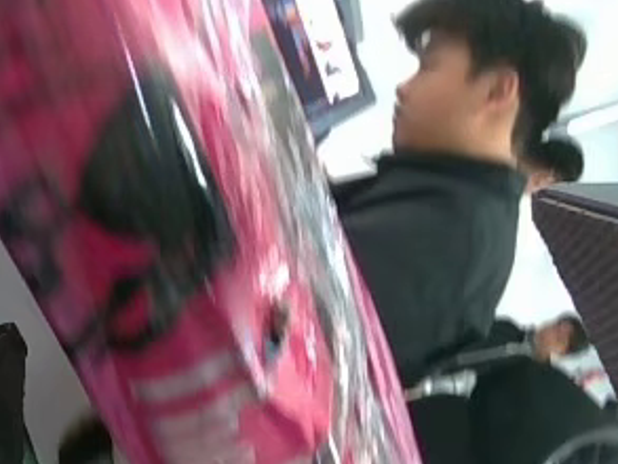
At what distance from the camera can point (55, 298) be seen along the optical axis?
78 millimetres

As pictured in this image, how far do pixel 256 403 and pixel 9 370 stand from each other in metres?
0.031

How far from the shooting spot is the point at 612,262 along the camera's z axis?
3.57 inches

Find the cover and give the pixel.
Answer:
(155, 157)

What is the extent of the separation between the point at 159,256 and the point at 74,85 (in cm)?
1.7

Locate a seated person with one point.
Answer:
[448,201]

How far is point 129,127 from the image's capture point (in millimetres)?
71

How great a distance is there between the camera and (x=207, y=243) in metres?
0.077

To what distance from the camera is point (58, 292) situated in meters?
0.078

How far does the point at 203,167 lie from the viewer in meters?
0.076

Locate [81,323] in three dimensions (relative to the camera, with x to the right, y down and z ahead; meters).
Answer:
(-0.022, 0.009, 0.079)

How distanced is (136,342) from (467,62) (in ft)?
3.225

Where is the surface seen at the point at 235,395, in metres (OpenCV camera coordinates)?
(-0.008, 0.017, 0.084)

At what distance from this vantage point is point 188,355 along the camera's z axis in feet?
0.260

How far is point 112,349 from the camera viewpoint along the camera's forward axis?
0.079m
